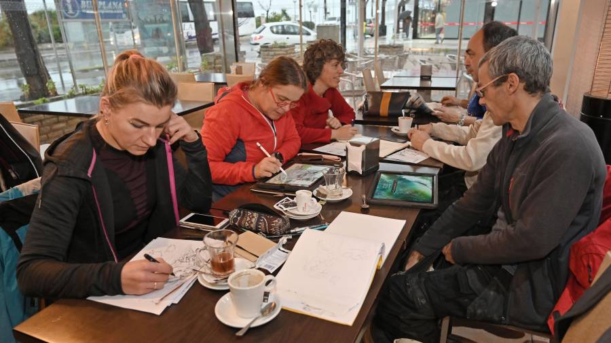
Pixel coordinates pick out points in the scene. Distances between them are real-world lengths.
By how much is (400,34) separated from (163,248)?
329 inches

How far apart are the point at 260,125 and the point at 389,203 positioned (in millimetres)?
919

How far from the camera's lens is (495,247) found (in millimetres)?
1420

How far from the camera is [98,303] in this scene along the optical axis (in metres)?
1.05

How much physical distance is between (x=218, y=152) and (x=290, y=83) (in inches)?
20.3

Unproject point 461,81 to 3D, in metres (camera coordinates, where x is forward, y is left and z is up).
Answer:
(5.49, -2.11, 1.23)

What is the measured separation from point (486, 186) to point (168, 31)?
668 cm

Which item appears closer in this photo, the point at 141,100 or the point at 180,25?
the point at 141,100

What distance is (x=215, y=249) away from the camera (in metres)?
1.09

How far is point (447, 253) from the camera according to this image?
1.59 m

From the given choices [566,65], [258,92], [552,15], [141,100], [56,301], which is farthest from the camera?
[552,15]

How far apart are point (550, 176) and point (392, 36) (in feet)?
26.3

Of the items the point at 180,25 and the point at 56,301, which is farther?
the point at 180,25

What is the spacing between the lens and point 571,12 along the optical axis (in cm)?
545

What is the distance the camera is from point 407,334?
155cm

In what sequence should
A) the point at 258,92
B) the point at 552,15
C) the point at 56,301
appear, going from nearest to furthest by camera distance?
the point at 56,301, the point at 258,92, the point at 552,15

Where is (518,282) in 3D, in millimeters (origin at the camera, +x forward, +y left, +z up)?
(1397, -734, -383)

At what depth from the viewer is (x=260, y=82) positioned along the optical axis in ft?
7.17

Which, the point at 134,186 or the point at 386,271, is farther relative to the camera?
the point at 134,186

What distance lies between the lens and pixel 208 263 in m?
1.16

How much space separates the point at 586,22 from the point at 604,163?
4963 mm

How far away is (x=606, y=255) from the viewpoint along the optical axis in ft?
3.34

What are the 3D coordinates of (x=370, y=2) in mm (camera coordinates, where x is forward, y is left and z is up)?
(8484, -1358, 3549)
